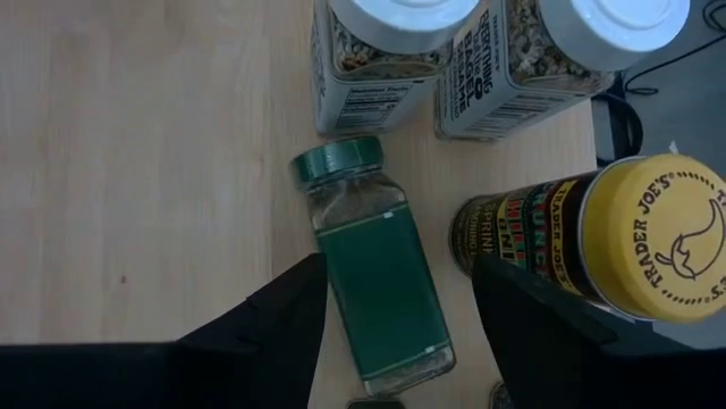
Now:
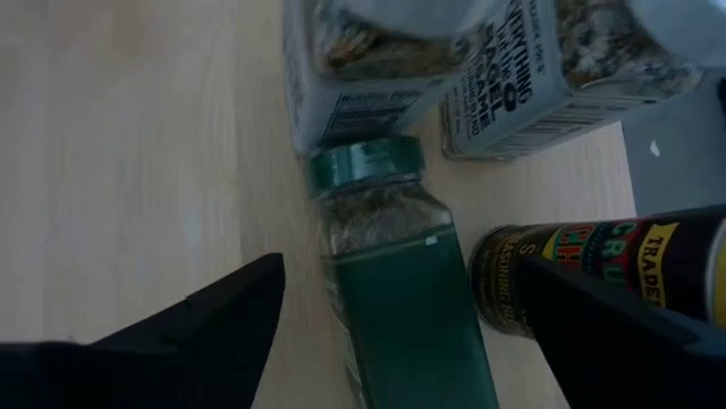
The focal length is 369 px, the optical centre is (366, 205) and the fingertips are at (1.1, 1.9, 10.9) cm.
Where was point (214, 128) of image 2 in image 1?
[248, 112]
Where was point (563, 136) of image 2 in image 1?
[527, 121]
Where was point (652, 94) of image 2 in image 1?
[579, 89]
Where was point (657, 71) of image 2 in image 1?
[574, 72]
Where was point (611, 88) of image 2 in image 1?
[545, 83]
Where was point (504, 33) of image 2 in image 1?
[477, 39]
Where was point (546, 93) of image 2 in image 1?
[500, 86]
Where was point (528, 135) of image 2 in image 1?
[495, 119]
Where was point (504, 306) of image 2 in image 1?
[472, 253]
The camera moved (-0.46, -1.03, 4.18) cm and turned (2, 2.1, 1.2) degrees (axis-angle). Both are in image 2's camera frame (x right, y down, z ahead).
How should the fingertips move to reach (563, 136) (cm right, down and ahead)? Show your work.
Same point in image 1: (527, 121)
Lens distortion: small
With the camera's turn undone = (527, 121) rotated by (-2, -2.1, -1.2) degrees = (508, 132)
Shift in x = 508 - 563 = -55 px
Pixels from centre = 508 - 366 = 142 px
Depth = (focal length * move right - pixels from centre * move ahead) / shift = (369 * (-0.46) - 142 * 4.18) / (-55) = (-169.74 - 593.56) / (-55) = -763.3 / (-55) = 13.9 cm
Right of the camera = (x - centre x) * depth / focal length = (563 - 366) * 13.9 / 369 = 7.4 cm
Down from the camera = (y - centre y) * depth / focal length = (136 - 205) * 13.9 / 369 = -2.6 cm
Offset = (right, down, depth) - fingertips = (7.4, -2.6, 13.9) - (1.1, 1.9, 10.9) = (6.3, -4.5, 3.0) cm
Between the fingers? no
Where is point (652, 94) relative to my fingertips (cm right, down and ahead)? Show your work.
Same point in image 1: (579, 89)
Lens distortion: small
With the camera's turn undone = (579, 89) rotated by (-2, -2.1, -1.2) degrees = (557, 101)
Shift in x = 557 - 652 = -95 px
Pixels from centre = 557 - 366 = 191 px
Depth = (focal length * move right - pixels from centre * move ahead) / shift = (369 * (-0.46) - 191 * 4.18) / (-95) = (-169.74 - 798.38) / (-95) = -968.12 / (-95) = 10.2 cm
Right of the camera = (x - centre x) * depth / focal length = (652 - 366) * 10.2 / 369 = 7.9 cm
Down from the camera = (y - centre y) * depth / focal length = (94 - 205) * 10.2 / 369 = -3.1 cm
Offset = (right, down, depth) - fingertips = (7.9, -3.1, 10.2) - (1.1, 1.9, 10.9) = (6.8, -5.0, -0.7) cm
Between the fingers? no
